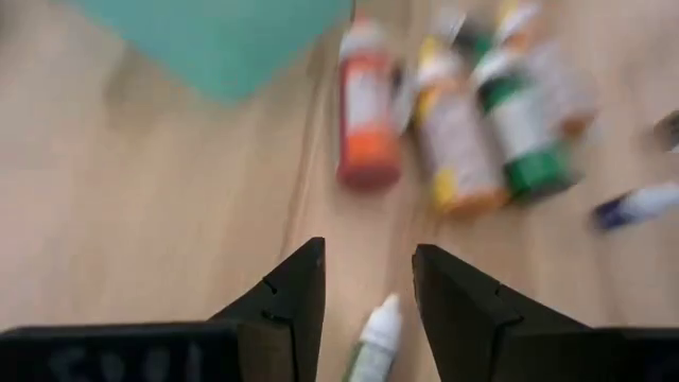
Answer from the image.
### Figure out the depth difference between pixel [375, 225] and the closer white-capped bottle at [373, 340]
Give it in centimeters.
From the viewpoint, pixel [375, 225] is farther than the white-capped bottle at [373, 340] by approximately 3cm.

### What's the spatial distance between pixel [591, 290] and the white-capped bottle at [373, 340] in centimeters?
Taking depth into account, pixel [591, 290] and the white-capped bottle at [373, 340] are 14cm apart.

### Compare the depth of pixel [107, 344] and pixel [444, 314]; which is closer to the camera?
Of pixel [107, 344] and pixel [444, 314], nearest the camera position is pixel [107, 344].

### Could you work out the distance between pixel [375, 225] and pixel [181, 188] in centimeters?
The actual distance between pixel [375, 225] and pixel [181, 188] is close to 11cm.

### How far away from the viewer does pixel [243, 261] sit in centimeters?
The range from the camera to pixel [243, 261] is 17cm.

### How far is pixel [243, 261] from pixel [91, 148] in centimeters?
The distance of pixel [243, 261] from pixel [91, 148] is about 10cm.

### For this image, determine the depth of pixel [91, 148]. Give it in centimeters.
Along the camera's viewing axis, pixel [91, 148] is 18cm out.

